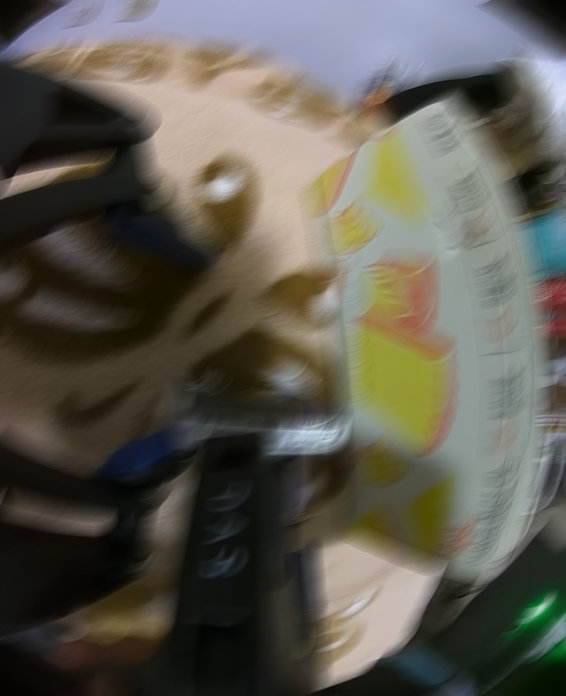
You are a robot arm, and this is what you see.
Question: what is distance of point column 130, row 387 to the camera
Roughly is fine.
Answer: 0.11 metres

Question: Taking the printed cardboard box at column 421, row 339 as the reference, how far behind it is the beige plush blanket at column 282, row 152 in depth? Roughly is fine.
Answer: 0.05 metres

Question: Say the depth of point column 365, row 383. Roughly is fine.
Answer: 0.13 metres

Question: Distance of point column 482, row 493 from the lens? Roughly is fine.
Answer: 0.08 metres

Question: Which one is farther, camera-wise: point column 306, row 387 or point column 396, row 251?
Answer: point column 306, row 387

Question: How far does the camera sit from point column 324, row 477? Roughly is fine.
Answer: 0.15 metres

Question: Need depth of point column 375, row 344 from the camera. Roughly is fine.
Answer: 0.13 metres

